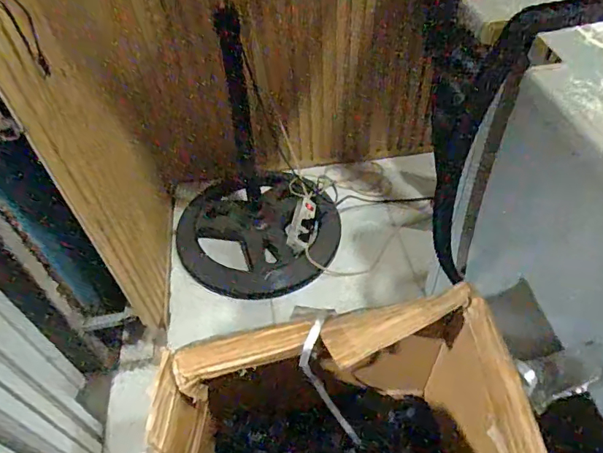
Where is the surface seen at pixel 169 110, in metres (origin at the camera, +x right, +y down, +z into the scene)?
(-0.335, -0.294, 1.207)

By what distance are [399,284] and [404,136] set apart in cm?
47.3

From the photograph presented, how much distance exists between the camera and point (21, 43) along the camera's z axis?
636 mm

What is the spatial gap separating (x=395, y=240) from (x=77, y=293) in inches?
33.42

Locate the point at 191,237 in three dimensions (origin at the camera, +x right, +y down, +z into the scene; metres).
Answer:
(-0.315, 0.032, 1.358)

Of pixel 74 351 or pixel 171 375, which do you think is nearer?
pixel 171 375

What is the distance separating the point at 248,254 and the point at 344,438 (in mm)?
655

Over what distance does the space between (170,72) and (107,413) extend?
81.8 cm

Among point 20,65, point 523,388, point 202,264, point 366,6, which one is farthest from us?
point 202,264

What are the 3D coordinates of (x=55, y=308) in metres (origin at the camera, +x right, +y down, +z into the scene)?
(-0.504, 0.168, 0.973)

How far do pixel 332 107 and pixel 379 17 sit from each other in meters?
0.270

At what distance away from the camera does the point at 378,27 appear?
126.7 centimetres

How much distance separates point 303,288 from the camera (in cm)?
134.6

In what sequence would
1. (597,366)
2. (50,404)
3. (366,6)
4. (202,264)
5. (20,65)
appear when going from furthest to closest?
(202,264) > (366,6) > (50,404) > (20,65) > (597,366)

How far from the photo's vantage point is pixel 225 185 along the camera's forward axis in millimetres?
1370

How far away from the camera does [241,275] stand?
136.1cm

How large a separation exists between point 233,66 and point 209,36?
0.105 m

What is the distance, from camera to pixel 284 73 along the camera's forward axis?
1.291 meters

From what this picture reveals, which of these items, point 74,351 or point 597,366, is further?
point 74,351

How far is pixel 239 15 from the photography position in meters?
1.147

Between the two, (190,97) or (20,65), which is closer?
(20,65)

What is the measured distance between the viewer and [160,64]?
1.121m

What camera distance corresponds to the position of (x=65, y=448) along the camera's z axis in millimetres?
1020
